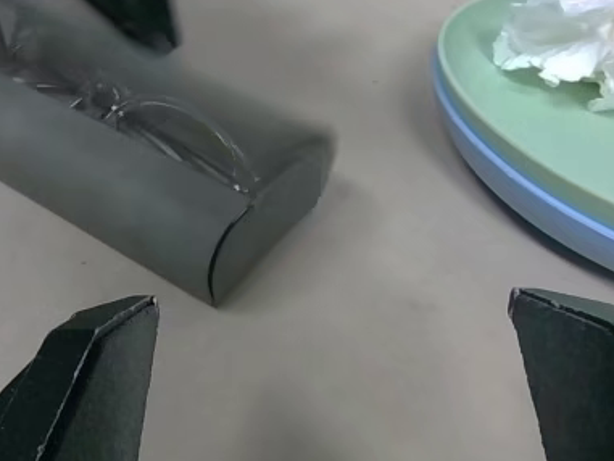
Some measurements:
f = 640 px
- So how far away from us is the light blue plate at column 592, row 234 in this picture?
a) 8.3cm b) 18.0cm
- b
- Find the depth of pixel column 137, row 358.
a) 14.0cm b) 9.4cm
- b
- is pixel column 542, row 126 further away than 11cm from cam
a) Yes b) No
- a
